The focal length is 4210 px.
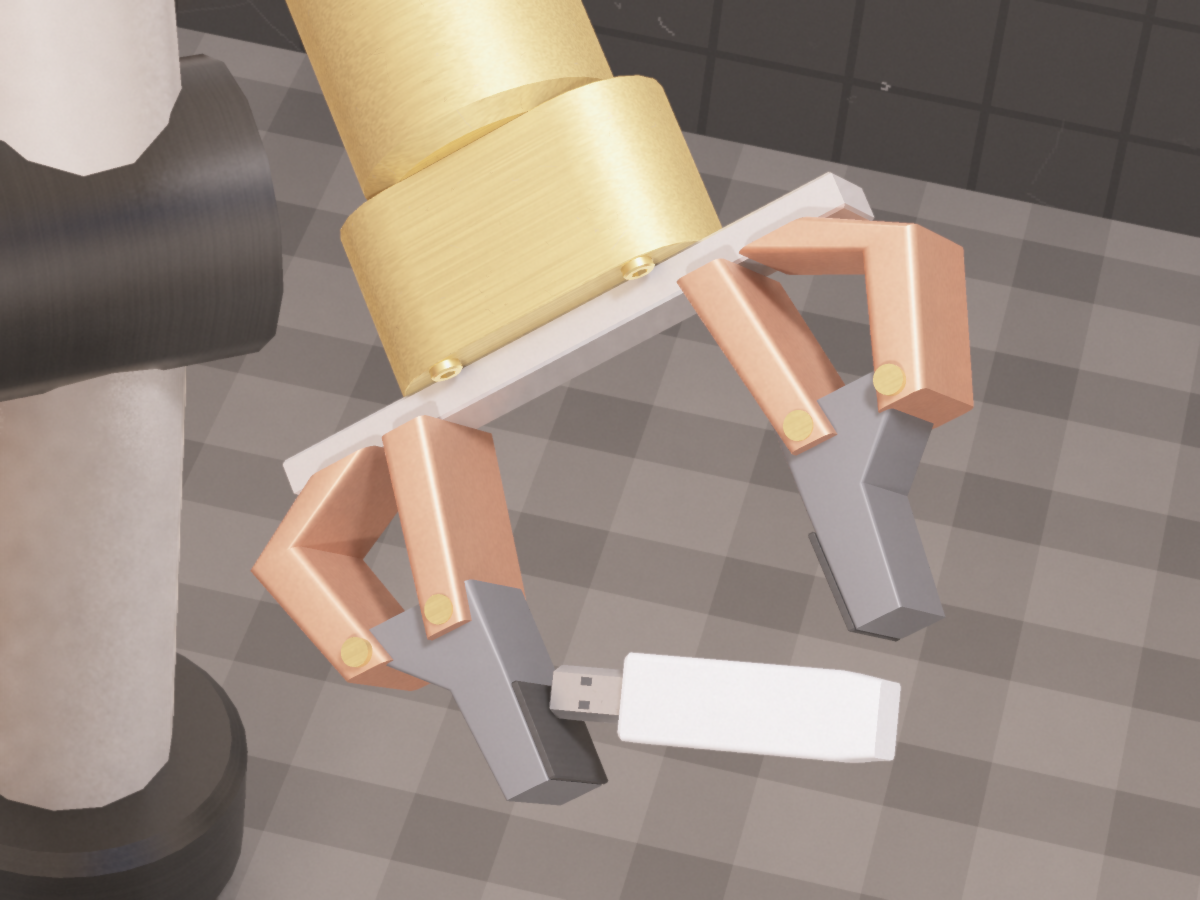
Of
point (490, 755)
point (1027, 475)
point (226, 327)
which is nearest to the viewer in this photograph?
point (490, 755)

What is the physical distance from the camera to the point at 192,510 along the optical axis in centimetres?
112.1

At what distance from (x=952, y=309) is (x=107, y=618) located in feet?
1.217

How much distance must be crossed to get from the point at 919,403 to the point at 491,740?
0.081 metres

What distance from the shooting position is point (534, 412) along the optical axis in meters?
1.166

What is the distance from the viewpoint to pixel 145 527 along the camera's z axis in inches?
36.88

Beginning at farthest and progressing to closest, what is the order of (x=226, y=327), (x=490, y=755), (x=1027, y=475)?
(x=1027, y=475)
(x=226, y=327)
(x=490, y=755)

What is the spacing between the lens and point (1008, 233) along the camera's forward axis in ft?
4.108

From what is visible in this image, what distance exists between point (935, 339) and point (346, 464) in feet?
0.304

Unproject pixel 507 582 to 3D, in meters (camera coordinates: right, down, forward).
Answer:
(-0.014, 0.020, 0.644)

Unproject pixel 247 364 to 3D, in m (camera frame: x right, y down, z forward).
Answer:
(-0.098, -0.024, 1.171)

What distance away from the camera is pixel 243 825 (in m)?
1.022

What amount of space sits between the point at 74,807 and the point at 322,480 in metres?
0.363

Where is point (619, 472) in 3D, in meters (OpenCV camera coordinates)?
(0.005, 0.006, 1.150)

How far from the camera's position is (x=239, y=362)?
1.171 meters

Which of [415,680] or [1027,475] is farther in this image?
[1027,475]

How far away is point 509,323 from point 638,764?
0.447 m

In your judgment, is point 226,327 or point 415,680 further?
point 226,327

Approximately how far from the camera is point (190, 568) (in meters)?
1.103

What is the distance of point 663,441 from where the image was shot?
45.75 inches

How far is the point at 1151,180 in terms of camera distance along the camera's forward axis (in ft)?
4.103

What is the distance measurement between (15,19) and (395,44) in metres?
0.249

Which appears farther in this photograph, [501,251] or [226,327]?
[226,327]
